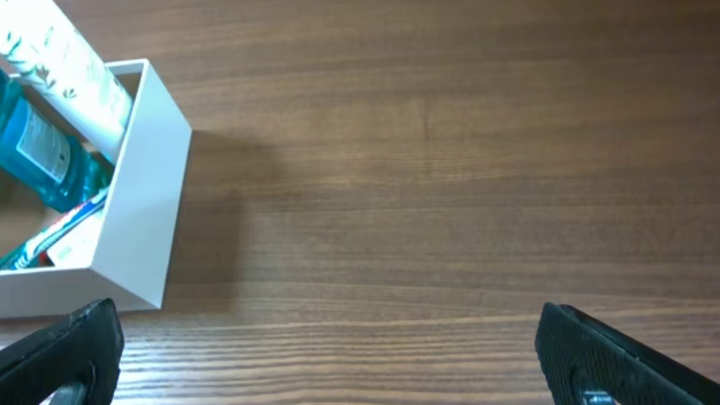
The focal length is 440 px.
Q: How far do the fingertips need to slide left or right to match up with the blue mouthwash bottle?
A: left 25.5 cm
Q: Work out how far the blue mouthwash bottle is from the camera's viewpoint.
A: 32.3 cm
